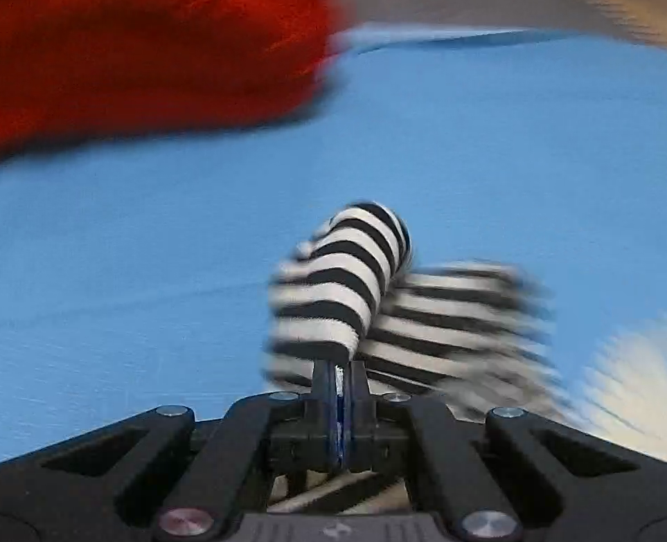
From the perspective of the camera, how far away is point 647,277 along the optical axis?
35.4 centimetres

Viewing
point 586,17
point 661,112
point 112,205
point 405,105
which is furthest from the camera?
point 586,17

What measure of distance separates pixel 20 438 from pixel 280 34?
0.996 feet

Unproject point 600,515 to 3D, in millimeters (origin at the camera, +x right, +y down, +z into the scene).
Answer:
(36, 34, 58)

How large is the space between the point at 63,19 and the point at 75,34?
15mm

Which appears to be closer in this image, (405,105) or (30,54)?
(30,54)

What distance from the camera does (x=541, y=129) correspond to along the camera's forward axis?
1.562 feet

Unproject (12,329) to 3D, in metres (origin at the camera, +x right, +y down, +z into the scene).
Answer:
(-0.192, 0.037, 0.266)

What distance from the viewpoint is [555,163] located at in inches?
17.25

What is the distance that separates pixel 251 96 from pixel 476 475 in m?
0.360

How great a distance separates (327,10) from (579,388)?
314mm

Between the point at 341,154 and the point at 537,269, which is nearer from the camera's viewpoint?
the point at 537,269

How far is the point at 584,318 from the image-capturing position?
32.3 centimetres

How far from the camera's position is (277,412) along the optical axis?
10.4 cm

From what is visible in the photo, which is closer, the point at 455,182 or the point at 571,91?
the point at 455,182

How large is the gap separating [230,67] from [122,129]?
0.329 ft

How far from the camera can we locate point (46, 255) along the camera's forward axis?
30.7 centimetres

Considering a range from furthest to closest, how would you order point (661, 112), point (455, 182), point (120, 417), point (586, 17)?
point (586, 17) → point (661, 112) → point (455, 182) → point (120, 417)

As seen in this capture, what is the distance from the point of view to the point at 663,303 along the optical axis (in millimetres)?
337

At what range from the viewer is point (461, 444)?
0.085 metres

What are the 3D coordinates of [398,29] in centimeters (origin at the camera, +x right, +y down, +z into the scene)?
(7.8, -29.3, 57.7)

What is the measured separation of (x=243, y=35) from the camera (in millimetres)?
325

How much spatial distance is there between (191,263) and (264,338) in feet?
0.236
